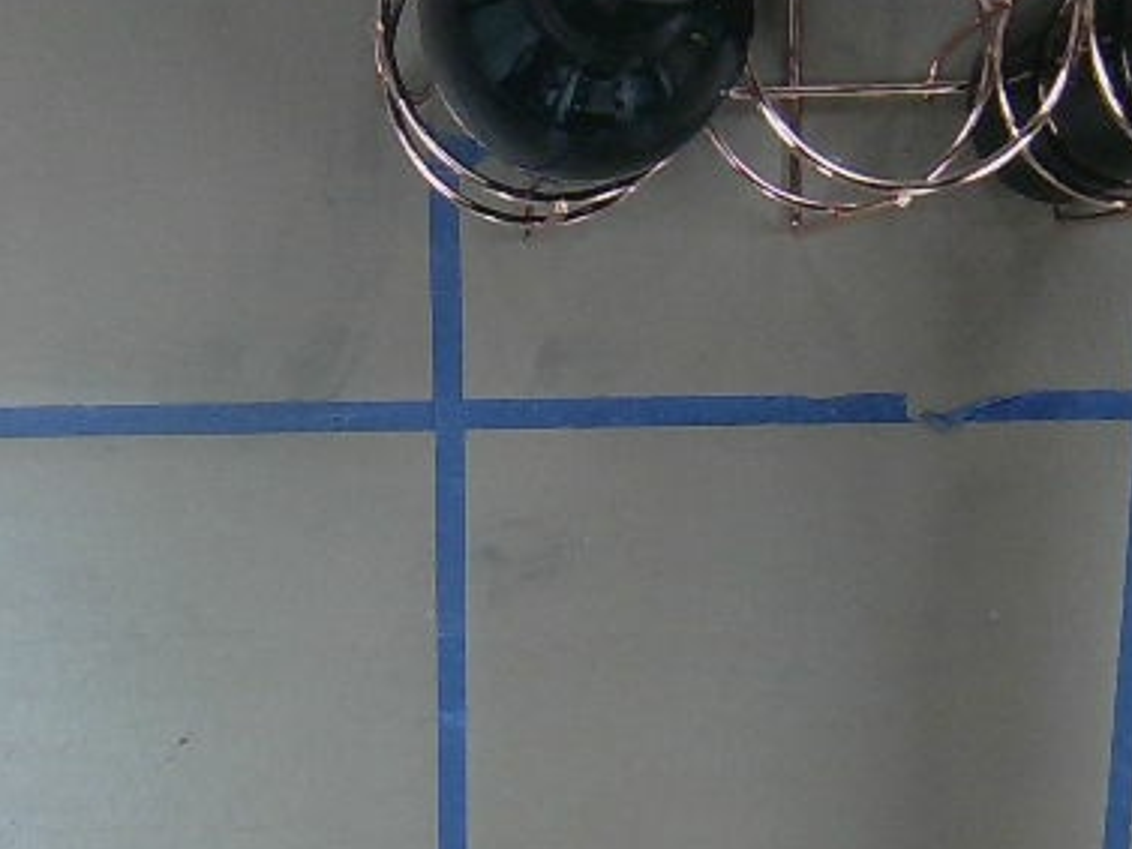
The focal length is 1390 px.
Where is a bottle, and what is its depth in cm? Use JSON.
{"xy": [587, 34], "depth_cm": 26.1}
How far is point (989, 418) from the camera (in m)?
0.467
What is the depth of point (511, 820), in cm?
48.6
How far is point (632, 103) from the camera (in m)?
0.286
